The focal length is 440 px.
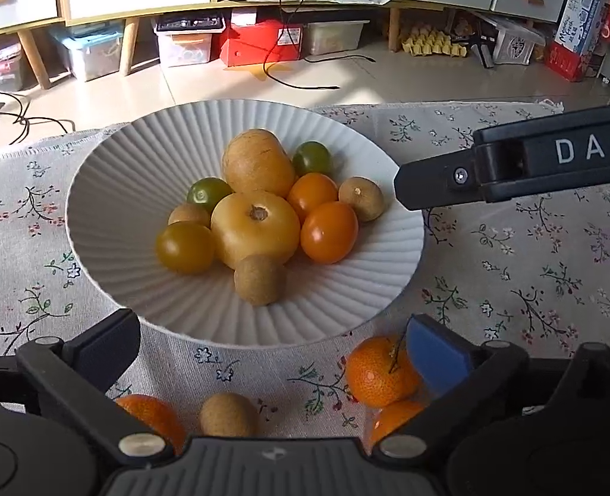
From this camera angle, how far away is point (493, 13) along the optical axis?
135.4 cm

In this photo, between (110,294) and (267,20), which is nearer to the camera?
(110,294)

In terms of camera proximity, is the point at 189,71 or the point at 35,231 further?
the point at 189,71

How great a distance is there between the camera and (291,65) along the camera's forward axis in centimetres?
118.3

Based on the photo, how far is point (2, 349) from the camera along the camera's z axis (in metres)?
0.188

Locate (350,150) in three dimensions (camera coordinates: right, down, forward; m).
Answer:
(0.032, -0.067, 0.303)

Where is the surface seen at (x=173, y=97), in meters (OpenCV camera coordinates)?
(-0.314, -0.359, 0.991)

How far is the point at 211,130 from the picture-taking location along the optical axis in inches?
11.99

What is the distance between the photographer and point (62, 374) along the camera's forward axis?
0.077 m

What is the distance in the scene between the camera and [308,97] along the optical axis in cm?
106.5

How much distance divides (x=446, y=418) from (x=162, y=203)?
0.234 meters

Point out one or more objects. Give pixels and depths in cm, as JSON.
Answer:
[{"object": "mandarin", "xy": [379, 370], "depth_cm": 19.8}, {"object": "big yellow tomato", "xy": [254, 228], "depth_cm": 23.0}, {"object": "longan", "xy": [227, 414], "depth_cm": 17.5}, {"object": "white ribbed bowl", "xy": [108, 224], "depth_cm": 22.8}]

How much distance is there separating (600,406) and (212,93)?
108.0cm

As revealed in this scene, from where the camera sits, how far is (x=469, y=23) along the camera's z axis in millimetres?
1433

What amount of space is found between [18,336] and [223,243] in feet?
0.404

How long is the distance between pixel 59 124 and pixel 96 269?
85.4 centimetres

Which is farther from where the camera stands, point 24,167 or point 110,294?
point 24,167

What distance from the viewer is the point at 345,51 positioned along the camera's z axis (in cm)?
129.4
